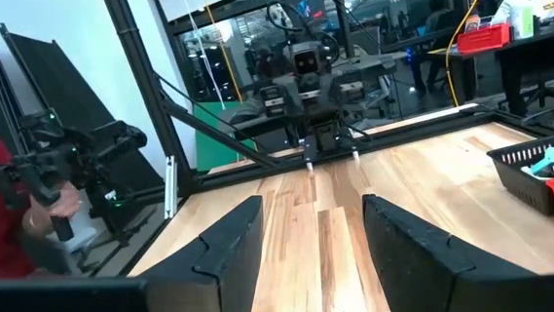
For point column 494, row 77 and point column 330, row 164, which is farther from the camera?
point column 494, row 77
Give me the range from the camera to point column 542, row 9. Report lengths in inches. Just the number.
79.3
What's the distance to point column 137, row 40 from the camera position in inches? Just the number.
26.5
